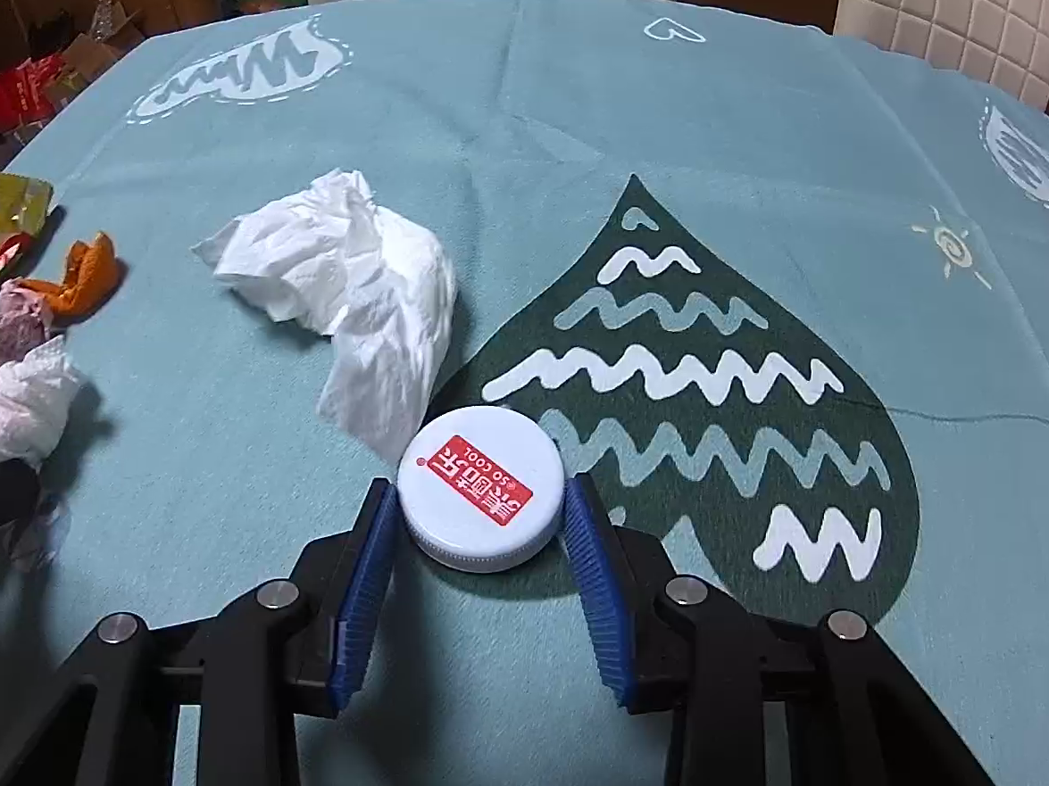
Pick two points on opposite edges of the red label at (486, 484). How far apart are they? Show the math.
Physical span ≈ 2.3 cm
Edges: (441, 449), (518, 510)
Span in pixels = √((518 − 441)² + (510 − 449)²) = 98 px
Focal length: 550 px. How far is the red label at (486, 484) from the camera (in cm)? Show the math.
Depth = focal length × physical span / span in pixels = 550 × 2.3 / 98 = 12.9 cm
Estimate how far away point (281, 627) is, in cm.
7.0
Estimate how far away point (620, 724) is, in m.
0.098
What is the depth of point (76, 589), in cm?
11.7
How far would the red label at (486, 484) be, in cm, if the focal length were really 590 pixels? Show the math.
Depth = focal length × physical span / span in pixels = 590 × 2.3 / 98 = 13.8 cm
